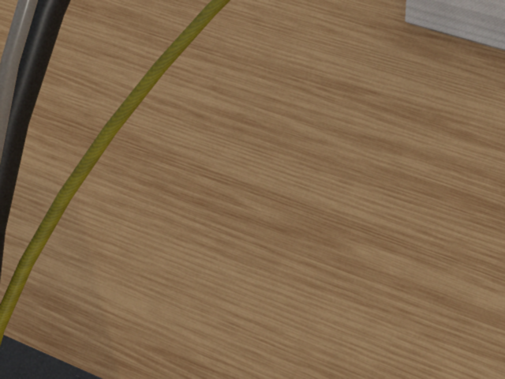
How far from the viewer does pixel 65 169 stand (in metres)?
0.55

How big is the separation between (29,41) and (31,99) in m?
0.01

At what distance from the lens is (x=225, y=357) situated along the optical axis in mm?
462

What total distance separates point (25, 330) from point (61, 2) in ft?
0.56

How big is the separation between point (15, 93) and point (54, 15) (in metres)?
0.02

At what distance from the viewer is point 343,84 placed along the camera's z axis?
0.59 meters

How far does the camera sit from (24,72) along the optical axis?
33.4cm

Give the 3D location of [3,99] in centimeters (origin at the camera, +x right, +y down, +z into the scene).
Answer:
(-5.4, -2.0, 30.8)

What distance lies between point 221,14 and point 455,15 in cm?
10.6

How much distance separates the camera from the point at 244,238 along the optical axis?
20.15 inches

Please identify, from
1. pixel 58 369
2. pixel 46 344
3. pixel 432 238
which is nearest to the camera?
pixel 58 369

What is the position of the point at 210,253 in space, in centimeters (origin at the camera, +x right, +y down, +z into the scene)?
(-1.5, 2.3, 50.5)

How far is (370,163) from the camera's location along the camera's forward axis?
54.8 cm

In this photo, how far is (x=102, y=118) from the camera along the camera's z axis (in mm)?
575

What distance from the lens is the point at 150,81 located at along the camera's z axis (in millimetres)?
370

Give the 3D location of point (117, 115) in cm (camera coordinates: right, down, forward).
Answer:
(-3.5, -1.9, 36.4)

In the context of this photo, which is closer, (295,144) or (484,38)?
(295,144)

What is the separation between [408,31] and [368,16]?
2.2 cm

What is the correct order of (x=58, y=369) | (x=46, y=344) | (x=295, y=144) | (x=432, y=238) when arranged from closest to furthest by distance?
1. (x=58, y=369)
2. (x=46, y=344)
3. (x=432, y=238)
4. (x=295, y=144)

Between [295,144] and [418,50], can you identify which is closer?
[295,144]

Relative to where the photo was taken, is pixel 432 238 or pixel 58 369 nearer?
pixel 58 369

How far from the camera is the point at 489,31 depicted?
60.9 centimetres
